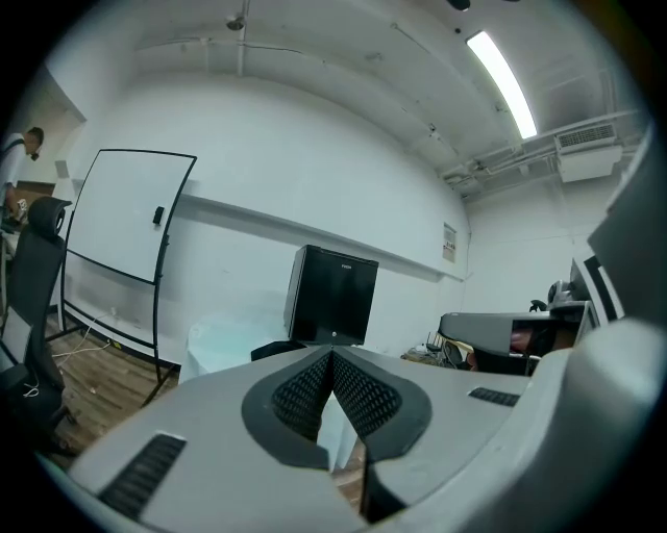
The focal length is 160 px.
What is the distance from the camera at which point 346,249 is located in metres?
1.503

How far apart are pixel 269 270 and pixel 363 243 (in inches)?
33.73

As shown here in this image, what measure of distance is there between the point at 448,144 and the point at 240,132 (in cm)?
234.4

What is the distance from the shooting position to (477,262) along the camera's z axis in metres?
2.173

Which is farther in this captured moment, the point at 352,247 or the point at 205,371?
the point at 352,247

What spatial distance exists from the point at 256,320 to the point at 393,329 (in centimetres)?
155.0

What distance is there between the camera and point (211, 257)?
1042 millimetres

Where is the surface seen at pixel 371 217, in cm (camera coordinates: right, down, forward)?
(37.2, -48.8, 145.9)

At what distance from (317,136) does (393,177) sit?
94.2 centimetres

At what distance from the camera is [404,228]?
1.647 metres

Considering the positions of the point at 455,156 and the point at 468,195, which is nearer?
the point at 455,156

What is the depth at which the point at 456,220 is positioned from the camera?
2.226 metres

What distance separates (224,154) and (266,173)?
1.268 feet

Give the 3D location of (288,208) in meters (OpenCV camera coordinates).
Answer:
(-0.347, -0.453, 1.146)

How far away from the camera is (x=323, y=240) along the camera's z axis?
4.622 ft

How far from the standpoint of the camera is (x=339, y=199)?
1321mm

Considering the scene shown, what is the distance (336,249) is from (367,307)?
769 millimetres

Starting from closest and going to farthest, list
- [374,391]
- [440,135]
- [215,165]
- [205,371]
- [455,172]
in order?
[374,391]
[205,371]
[215,165]
[440,135]
[455,172]

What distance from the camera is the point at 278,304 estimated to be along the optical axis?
49.11 inches

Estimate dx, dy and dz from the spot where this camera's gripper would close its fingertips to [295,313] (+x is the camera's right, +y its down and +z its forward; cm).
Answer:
(-17.6, 15.6, 56.5)

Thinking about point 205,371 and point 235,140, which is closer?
point 205,371

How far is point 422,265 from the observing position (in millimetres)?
1856

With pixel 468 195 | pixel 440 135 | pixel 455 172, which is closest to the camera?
pixel 440 135

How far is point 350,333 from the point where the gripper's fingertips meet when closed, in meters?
0.729

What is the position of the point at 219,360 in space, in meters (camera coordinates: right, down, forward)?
(-0.390, 0.322, 0.422)

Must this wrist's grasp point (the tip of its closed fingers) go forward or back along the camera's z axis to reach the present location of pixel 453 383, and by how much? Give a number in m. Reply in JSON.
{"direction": "back", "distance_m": 0.061}

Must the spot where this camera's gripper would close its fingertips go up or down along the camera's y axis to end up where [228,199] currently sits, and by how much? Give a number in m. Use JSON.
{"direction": "up", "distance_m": 0.549}
